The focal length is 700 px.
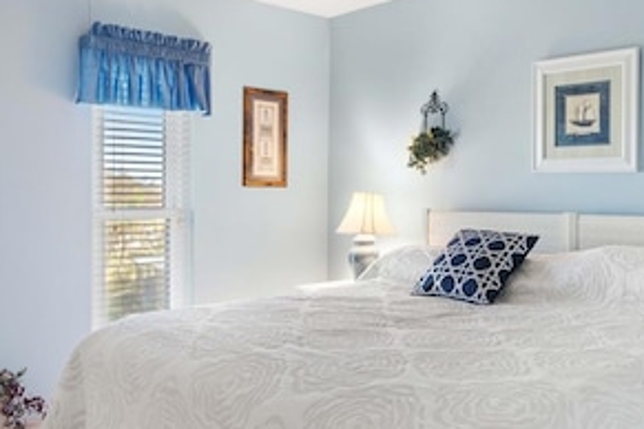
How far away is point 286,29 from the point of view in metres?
5.16

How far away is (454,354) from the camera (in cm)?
218

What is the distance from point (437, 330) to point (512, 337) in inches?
11.5

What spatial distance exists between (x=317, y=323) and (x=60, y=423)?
108cm

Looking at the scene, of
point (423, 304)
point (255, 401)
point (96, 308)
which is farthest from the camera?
point (96, 308)

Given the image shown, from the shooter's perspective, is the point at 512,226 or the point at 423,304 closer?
the point at 423,304

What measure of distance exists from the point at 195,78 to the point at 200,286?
4.42 ft

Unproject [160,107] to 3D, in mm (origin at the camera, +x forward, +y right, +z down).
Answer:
(4507, -966, -663)

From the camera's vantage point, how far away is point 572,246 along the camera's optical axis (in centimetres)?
364

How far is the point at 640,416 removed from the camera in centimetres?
173

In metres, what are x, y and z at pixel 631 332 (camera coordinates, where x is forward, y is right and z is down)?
(2.40, 1.12, 0.43)

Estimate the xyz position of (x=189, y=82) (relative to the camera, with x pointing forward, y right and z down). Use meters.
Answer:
(4.62, -0.82, -0.84)

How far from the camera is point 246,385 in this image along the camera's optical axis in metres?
2.12

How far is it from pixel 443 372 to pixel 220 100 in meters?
3.27

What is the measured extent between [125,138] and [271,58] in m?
1.19

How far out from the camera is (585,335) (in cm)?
240

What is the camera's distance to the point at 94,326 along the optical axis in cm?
446

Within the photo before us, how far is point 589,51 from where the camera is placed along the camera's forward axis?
3631mm

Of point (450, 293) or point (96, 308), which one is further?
point (96, 308)

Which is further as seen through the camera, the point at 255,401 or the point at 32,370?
the point at 32,370

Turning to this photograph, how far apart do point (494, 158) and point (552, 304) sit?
136 cm

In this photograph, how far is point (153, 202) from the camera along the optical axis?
4.68 metres

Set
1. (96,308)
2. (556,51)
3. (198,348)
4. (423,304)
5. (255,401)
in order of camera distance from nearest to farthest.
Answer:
(255,401) < (198,348) < (423,304) < (556,51) < (96,308)
